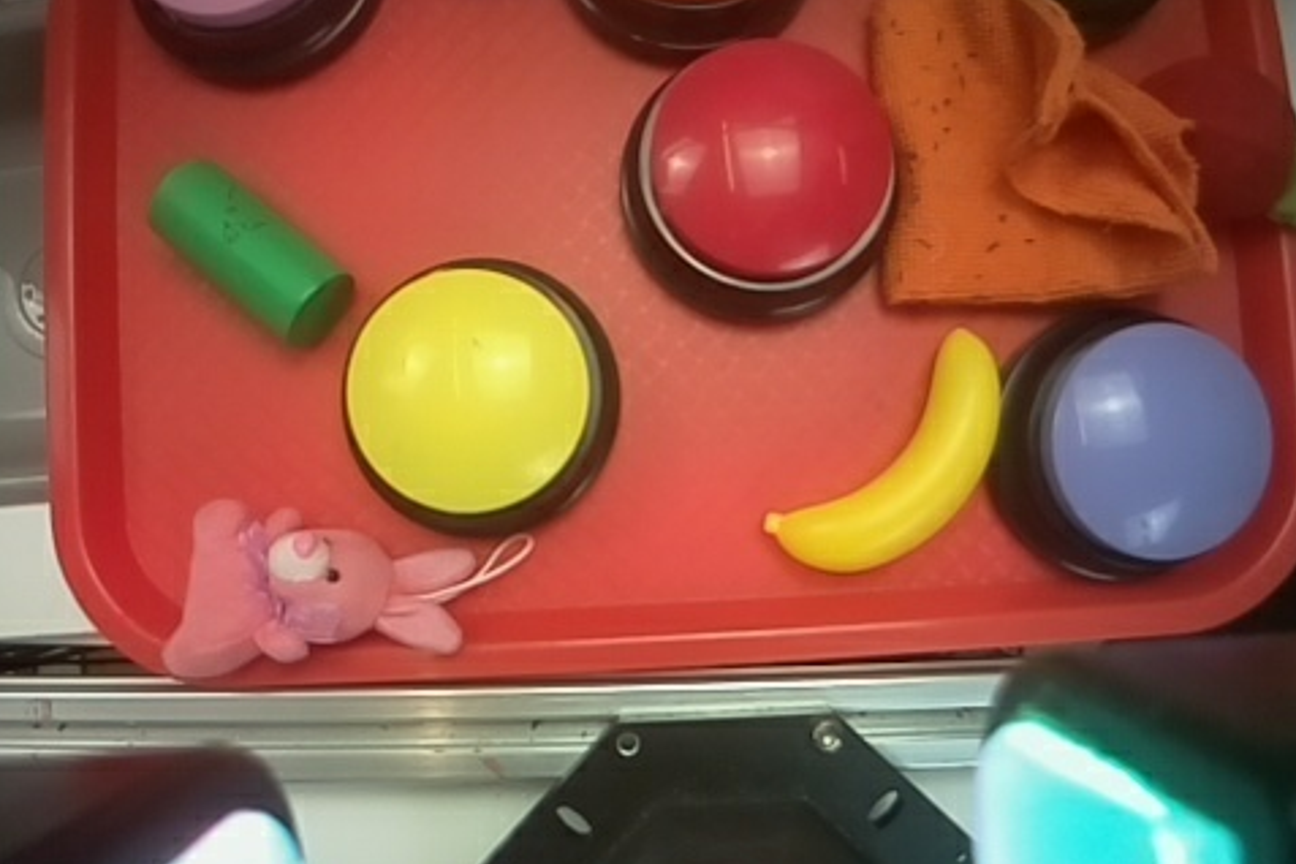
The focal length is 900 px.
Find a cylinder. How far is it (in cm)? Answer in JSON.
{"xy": [245, 254], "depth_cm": 25.9}
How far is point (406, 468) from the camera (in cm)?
25.7
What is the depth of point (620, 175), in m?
0.282
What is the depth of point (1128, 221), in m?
0.263
